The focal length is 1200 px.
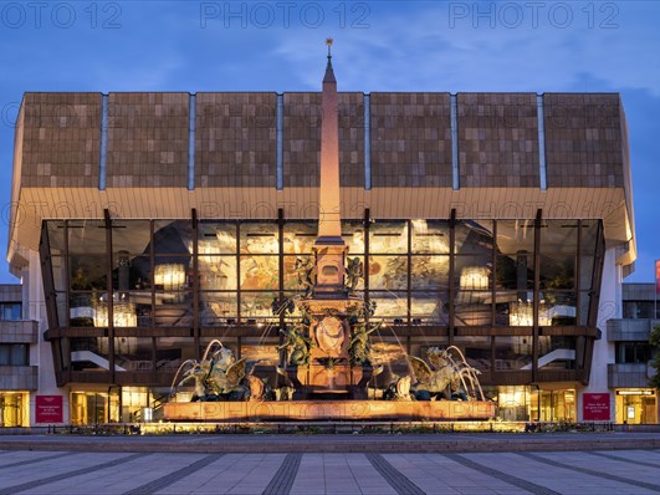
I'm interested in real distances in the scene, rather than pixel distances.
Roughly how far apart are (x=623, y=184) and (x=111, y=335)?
112ft

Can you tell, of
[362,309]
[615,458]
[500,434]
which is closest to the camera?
[615,458]

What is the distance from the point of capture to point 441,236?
259 feet

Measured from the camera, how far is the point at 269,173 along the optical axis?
75.4 metres

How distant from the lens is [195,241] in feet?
256

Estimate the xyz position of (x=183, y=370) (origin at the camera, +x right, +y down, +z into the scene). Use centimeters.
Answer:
(-961, 802, 7850)

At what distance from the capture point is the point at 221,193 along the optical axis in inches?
2983

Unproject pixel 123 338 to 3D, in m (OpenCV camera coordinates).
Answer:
(-13.51, 5.98, 78.41)

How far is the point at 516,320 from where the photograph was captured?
7890cm

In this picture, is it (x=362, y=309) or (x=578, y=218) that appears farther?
(x=578, y=218)

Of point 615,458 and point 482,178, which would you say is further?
point 482,178

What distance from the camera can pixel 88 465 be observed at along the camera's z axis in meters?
30.0

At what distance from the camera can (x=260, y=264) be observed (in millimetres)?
78596

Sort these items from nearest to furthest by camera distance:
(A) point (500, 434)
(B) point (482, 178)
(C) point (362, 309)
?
(A) point (500, 434)
(C) point (362, 309)
(B) point (482, 178)

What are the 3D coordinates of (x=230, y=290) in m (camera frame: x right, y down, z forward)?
(-6.51, 2.81, 78.40)

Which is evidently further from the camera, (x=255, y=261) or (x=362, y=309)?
(x=255, y=261)

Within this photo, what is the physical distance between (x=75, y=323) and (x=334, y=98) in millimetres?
28216

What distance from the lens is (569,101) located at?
7654 centimetres

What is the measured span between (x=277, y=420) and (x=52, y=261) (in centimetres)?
3640

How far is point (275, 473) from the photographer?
2687 cm

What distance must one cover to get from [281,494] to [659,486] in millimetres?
7525

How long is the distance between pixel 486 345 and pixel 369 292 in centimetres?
842

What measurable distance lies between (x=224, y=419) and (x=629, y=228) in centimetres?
4142
